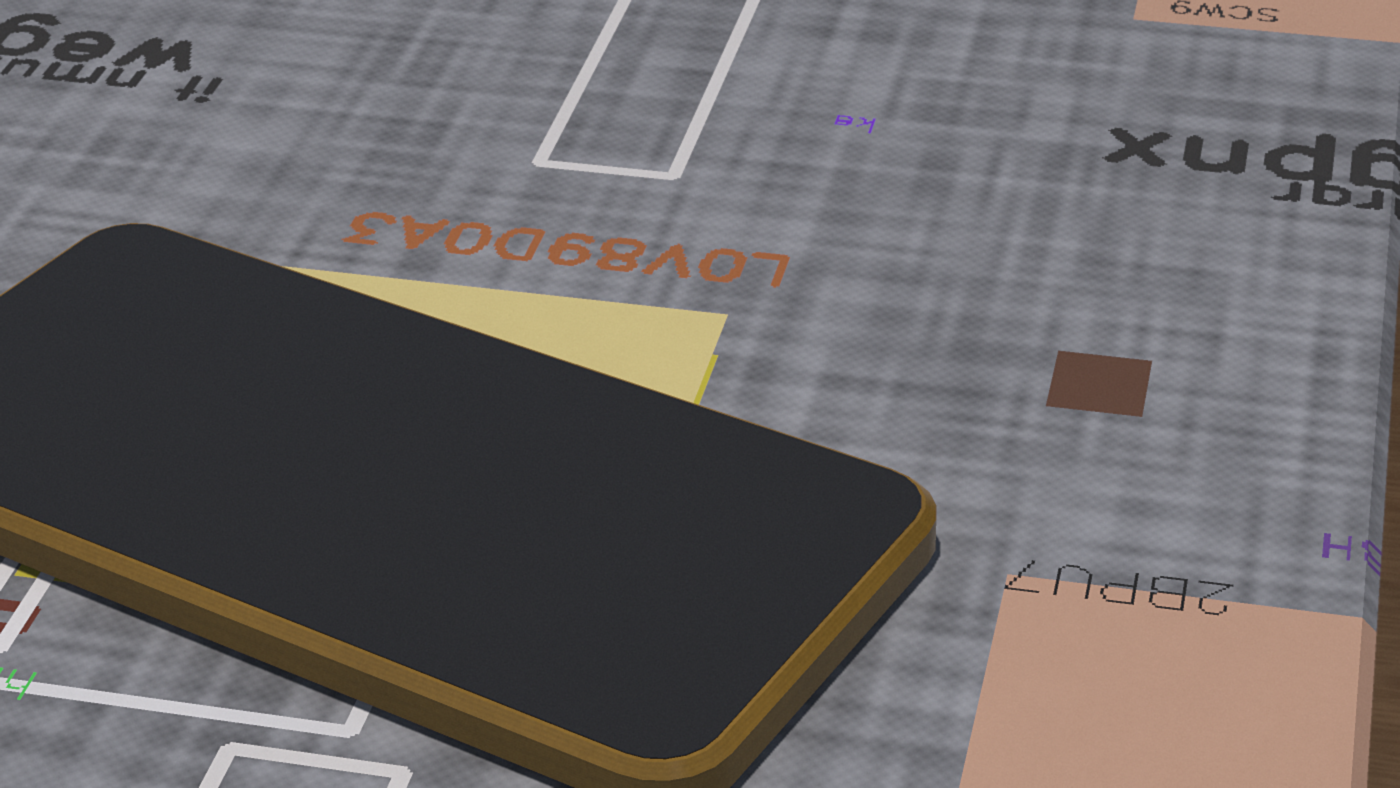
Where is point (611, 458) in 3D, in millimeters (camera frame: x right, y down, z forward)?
(-12, 9, 404)

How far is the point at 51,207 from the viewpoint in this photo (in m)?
0.477

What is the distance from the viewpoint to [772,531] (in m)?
0.390

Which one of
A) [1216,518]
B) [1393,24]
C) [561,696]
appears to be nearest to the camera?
[561,696]

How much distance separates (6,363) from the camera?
0.425 meters

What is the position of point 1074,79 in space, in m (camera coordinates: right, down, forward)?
(0.062, -0.052, 0.506)

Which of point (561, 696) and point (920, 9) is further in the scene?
point (920, 9)

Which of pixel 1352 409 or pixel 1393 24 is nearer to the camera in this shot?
pixel 1352 409

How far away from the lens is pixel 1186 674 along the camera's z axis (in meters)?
0.378

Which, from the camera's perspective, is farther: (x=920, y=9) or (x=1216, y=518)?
(x=920, y=9)

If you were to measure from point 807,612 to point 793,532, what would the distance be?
0.054ft

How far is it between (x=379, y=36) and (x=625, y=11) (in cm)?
4.3

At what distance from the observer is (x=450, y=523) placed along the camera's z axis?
1.289 feet

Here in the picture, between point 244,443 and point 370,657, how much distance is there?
5.0 cm

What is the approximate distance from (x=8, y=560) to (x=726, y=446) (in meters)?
0.096

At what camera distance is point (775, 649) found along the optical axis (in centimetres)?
37.1

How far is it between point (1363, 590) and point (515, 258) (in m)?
0.141

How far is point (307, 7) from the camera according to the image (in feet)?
1.745

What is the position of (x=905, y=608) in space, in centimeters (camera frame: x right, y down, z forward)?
(2.6, 2.8, 39.0)

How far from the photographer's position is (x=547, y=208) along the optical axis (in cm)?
47.4

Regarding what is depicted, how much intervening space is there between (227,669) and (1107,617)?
0.112 meters

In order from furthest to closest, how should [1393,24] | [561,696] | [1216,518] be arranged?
[1393,24] > [1216,518] > [561,696]

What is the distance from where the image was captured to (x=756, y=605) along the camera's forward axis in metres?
0.378
